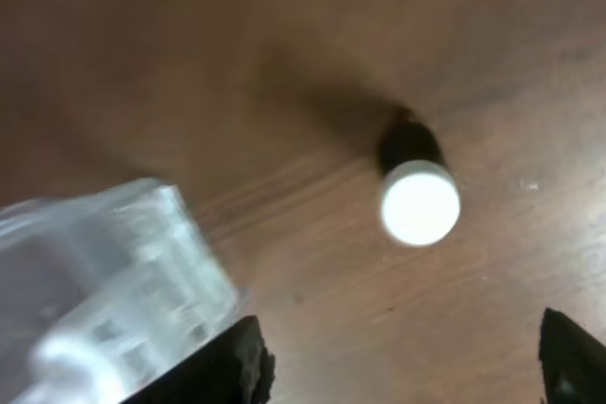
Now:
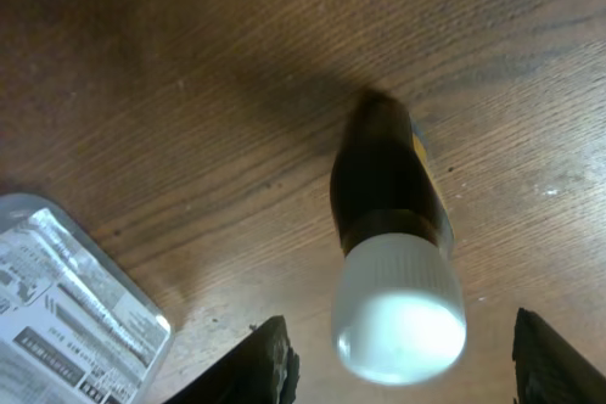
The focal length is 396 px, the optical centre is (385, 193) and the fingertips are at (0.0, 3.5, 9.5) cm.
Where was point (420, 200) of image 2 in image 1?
[433, 155]
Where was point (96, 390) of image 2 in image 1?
[189, 316]
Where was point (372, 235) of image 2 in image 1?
[401, 163]
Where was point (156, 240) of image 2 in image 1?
[236, 219]
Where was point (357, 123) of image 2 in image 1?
[391, 125]
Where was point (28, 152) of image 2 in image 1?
[157, 148]
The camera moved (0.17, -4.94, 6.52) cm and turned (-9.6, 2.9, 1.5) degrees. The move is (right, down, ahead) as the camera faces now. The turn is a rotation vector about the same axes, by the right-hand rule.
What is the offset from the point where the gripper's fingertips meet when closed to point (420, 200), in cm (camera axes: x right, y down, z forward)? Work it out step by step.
Same point in image 1: (433, 155)
Lens distortion: small
Corrected for the turn = (433, 155) rotated by (9.6, -2.9, -1.5) degrees = (412, 86)
Disparity in y = 86 - 200 = -114 px
Pixels from centre = 86 - 193 = -107 px
Depth = (focal length × move down - pixels from centre × move ahead) / disparity = (396 × (-4.94) - (-107) × 6.52) / (-114) = (-1956.24 - (-697.64)) / (-114) = -1258.6 / (-114) = 11.0 cm
Right of the camera = (x - centre x) × depth / focal length = (420 - 385) × 11.0 / 396 = 1.0 cm
Down from the camera = (y - centre y) × depth / focal length = (200 - 193) × 11.0 / 396 = 0.2 cm
Offset = (right, down, depth) - fingertips = (1.0, 0.2, 11.0) - (0.0, 3.5, 9.5) = (1.0, -3.3, 1.5) cm
Would the fingertips close on that exact spot? no
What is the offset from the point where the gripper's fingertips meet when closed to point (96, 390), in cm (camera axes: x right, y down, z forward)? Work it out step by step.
Same point in image 1: (189, 316)
Lens distortion: small
Corrected for the turn = (189, 316) rotated by (9.6, -2.9, -1.5) degrees = (174, 254)
Disparity in y = 254 - 390 = -136 px
Pixels from centre = 254 - 193 = 61 px
Depth = (focal length × move down - pixels from centre × move ahead) / disparity = (396 × (-4.94) - 61 × 6.52) / (-136) = (-1956.24 - 397.72) / (-136) = -2353.96 / (-136) = 17.3 cm
Right of the camera ≈ -12.8 cm
Down from the camera ≈ 8.7 cm
Offset = (right, down, depth) - fingertips = (-12.8, 8.7, 17.3) - (0.0, 3.5, 9.5) = (-12.8, 5.2, 7.8) cm
Would the fingertips close on that exact spot? no
